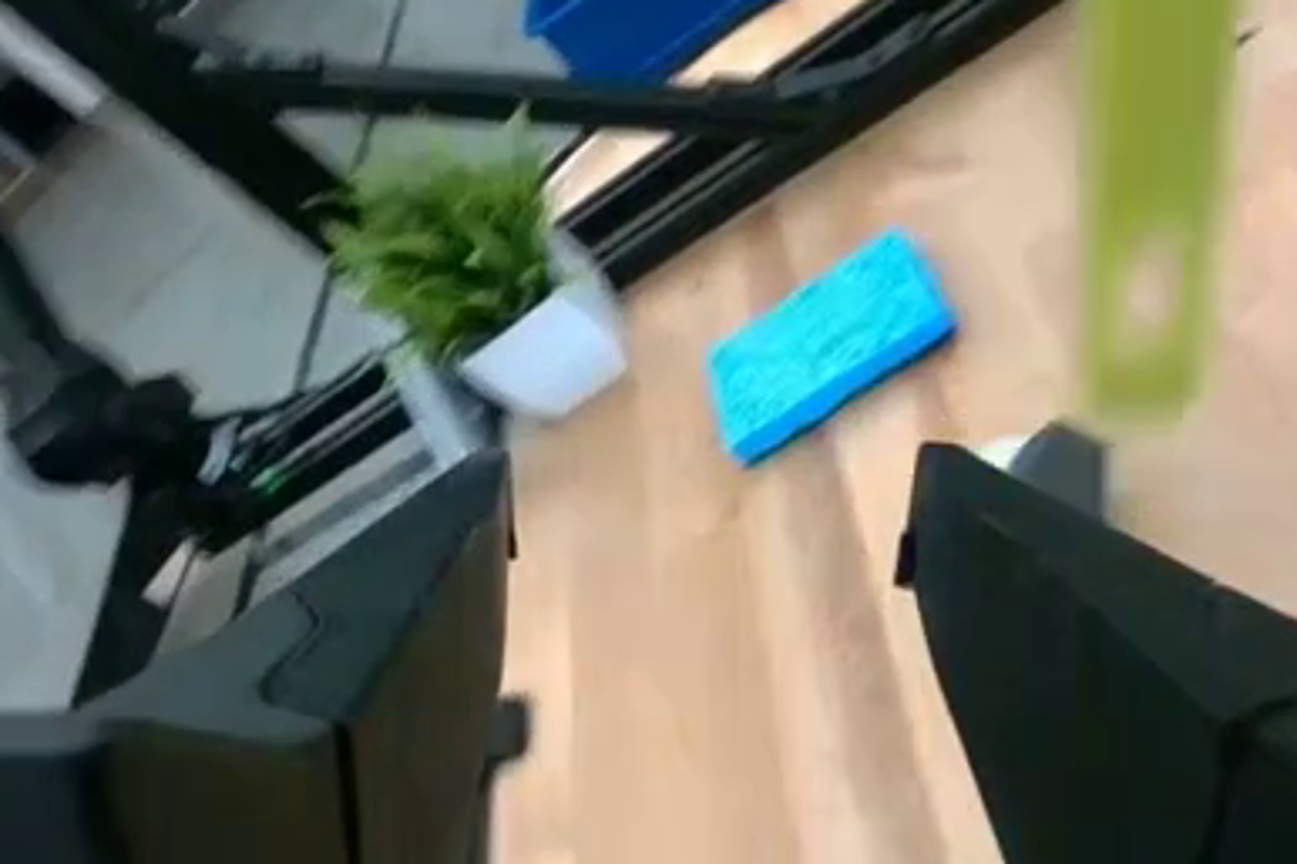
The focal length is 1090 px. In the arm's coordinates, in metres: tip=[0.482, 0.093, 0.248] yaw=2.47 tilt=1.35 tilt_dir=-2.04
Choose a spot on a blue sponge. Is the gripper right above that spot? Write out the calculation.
Blue sponge: pixel (865, 317)
Where the gripper would land: below the image
Error right in the image ~ -0.054 m
Error up in the image ~ 0.270 m
Image right, in the arm's axes = (cos(yaw), sin(yaw)) = (cos(2.47), sin(2.47)) = (-0.783, 0.622)
Image up, in the arm's axes = (-sin(yaw), cos(yaw)) = (-0.622, -0.783)
Move = error right * image right + error up * image up = -0.054 * (-0.783, 0.622) + 0.270 * (-0.622, -0.783) = (-0.126, -0.245) m
New position = tip + move = (0.482, 0.093) + (-0.126, -0.245) = (0.356, -0.152) m
Distance to move = sqrt((-0.126)**2 + (-0.245)**2) = 0.276 m
Lined up (within 0.02 m)? 0.276 >= 0.02, so no
